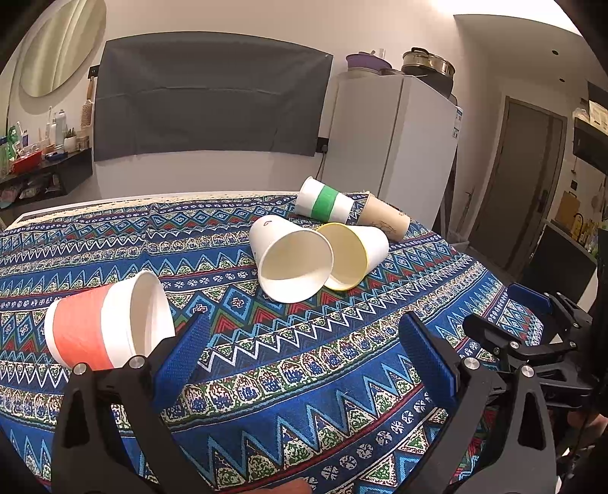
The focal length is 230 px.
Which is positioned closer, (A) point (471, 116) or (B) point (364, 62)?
(B) point (364, 62)

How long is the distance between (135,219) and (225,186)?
32.91 inches

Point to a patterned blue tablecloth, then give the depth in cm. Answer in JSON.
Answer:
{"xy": [266, 380], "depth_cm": 14.9}

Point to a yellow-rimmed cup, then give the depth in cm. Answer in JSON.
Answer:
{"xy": [353, 255], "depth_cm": 23.2}

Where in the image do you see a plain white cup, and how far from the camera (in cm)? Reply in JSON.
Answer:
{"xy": [293, 262], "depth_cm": 24.0}

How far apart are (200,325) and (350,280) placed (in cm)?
17.1

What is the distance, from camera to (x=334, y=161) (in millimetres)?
1176

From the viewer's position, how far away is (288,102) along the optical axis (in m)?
1.003

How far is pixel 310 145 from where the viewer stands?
1182 millimetres

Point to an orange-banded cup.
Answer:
(106, 323)

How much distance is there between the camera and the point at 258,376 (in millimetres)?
151

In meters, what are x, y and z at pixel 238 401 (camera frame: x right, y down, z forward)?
(-0.044, 0.104, 0.129)

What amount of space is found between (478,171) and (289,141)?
223.2cm

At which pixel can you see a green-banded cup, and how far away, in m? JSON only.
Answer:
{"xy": [323, 201], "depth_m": 0.388}

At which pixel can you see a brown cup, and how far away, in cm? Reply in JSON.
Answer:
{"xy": [384, 222], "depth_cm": 38.3}

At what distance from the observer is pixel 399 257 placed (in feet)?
1.163

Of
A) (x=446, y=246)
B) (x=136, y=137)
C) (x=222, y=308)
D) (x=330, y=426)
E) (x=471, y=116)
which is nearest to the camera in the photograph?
(x=330, y=426)

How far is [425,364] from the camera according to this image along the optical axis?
78mm

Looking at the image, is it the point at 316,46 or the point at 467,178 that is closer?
the point at 316,46

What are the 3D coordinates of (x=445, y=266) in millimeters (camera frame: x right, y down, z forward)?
(249, 33, 357)

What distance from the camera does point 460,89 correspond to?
53.48 inches

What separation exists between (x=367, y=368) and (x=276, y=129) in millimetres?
1134

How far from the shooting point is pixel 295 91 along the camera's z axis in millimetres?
984
